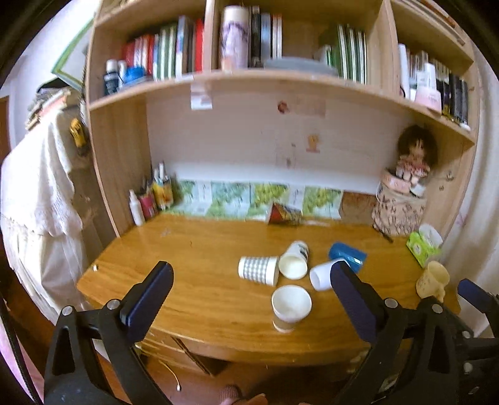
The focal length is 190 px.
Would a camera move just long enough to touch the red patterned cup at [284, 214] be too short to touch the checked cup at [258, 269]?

No

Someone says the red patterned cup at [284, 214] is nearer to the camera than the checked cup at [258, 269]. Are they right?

No

